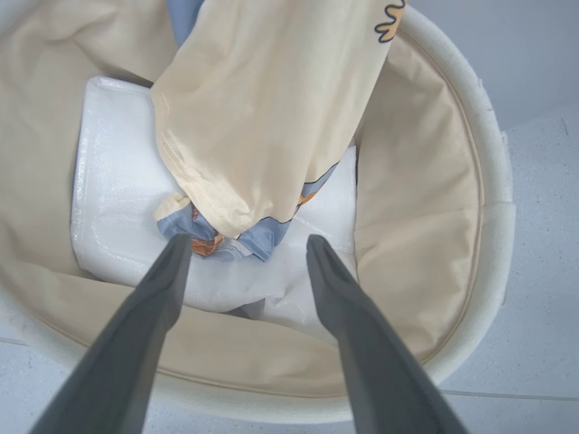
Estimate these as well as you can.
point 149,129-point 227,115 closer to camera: Point 227,115
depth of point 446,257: 8 inches
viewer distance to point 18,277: 6 inches
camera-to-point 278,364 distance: 7 inches
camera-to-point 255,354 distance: 7 inches
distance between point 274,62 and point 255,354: 7 inches
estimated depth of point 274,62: 7 inches
